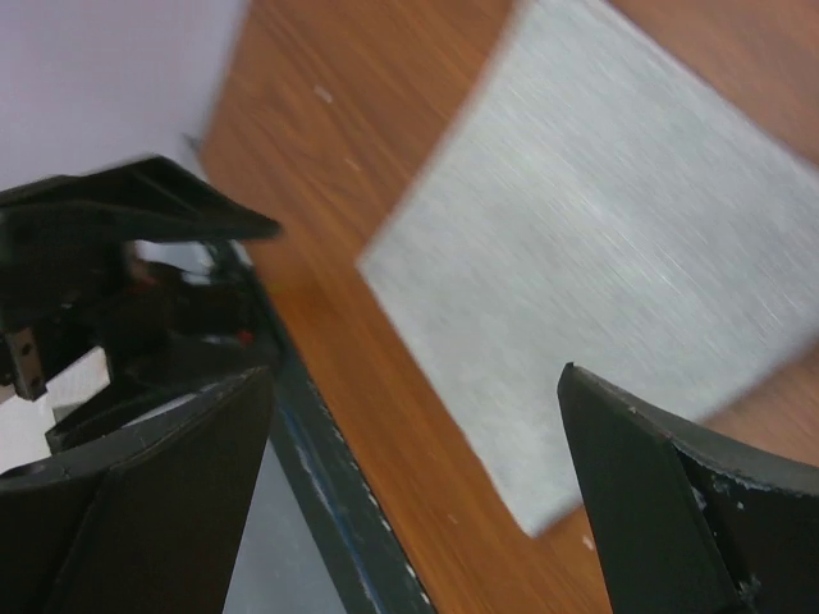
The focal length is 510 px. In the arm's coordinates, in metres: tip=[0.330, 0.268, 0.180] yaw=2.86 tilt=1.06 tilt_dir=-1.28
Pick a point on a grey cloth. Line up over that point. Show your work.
Grey cloth: at (602, 220)
Going straight down, the gripper lands at: (642, 335)
Error right in the image ≈ -0.024 m
Error up in the image ≈ 0.064 m
Image right, in the arm's axes = (cos(yaw), sin(yaw)) = (cos(2.86), sin(2.86)) = (-0.961, 0.278)
Image up, in the arm's axes = (-sin(yaw), cos(yaw)) = (-0.278, -0.961)
Move = error right × image right + error up × image up = -0.024 × (-0.961, 0.278) + 0.064 × (-0.278, -0.961) = (0.005, -0.068) m
New position = tip + move = (0.330, 0.268) + (0.005, -0.068) = (0.335, 0.200) m
Length of the move = √(0.005² + (-0.068)²) = 0.068 m
Lined up before moving (within 0.02 m)? 0.068 ≥ 0.02, so no
